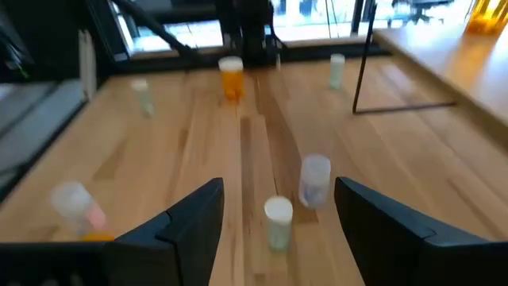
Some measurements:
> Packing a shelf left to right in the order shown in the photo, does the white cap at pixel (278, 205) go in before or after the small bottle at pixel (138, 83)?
after
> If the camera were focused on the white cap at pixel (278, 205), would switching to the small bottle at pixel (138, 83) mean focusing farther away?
yes
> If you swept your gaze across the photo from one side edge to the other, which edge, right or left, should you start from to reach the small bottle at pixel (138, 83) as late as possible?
right
